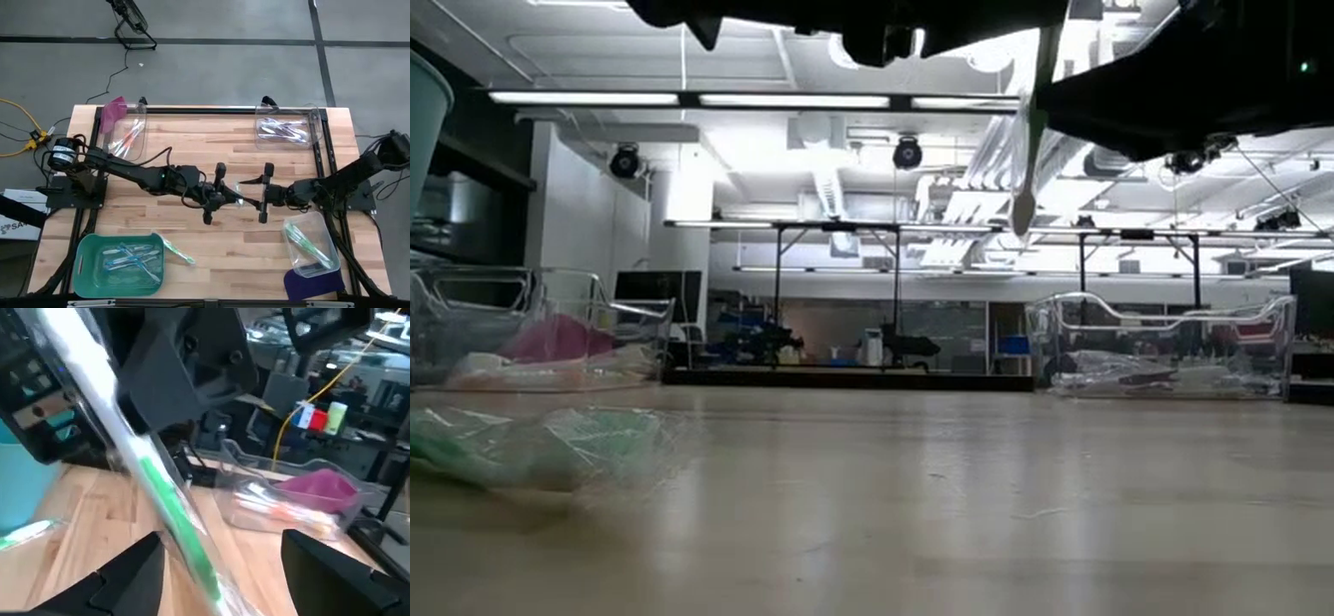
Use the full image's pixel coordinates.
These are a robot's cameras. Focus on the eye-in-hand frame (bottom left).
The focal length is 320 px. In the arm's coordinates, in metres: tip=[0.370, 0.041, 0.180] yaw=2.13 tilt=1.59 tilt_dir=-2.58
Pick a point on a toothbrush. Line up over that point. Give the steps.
Toothbrush: pixel (173, 520)
Spot straight below the gripper: (220, 574)
Gap right in the picture ≈ -0.020 m
Gap up in the picture ≈ -0.010 m, ignoring height (the point only appears above the landing spot because of the viewpoint)
Picture right, in the arm's axes = (cos(yaw), sin(yaw)) = (cos(2.13), sin(2.13)) = (-0.531, 0.848)
Picture up, in the arm's axes = (-sin(yaw), cos(yaw)) = (-0.848, -0.531)
Move = gap right * picture right + gap up * picture up = -0.020 * (-0.531, 0.848) + (-0.010) * (-0.848, -0.531) = (0.019, -0.012) m
New position = tip + move = (0.370, 0.041) + (0.019, -0.012) = (0.389, 0.029) m
Distance to move = sqrt(0.019^2 + (-0.012)^2) = 0.022 m
Lined up already (within 0.02 m)? 0.022 >= 0.02, so no
